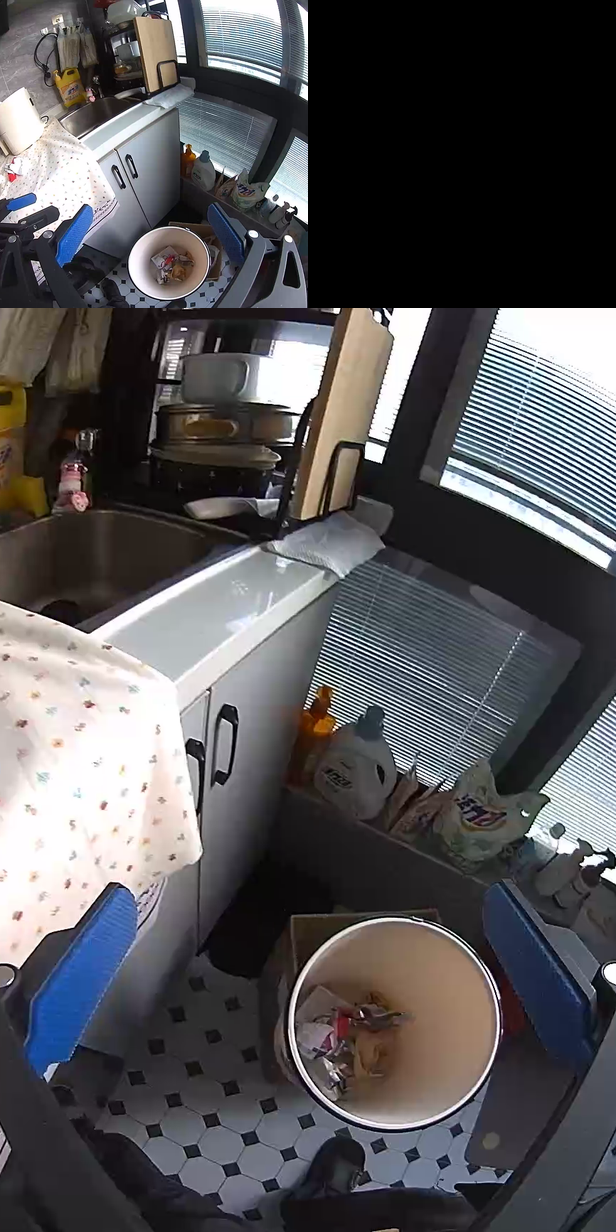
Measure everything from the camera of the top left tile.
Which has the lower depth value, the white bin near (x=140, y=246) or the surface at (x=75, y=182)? The surface at (x=75, y=182)
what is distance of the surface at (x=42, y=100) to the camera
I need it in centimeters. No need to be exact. 60 centimeters
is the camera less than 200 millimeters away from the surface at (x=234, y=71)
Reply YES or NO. NO
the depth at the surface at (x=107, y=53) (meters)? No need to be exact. 0.64 meters
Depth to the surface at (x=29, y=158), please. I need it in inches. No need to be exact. 16 inches
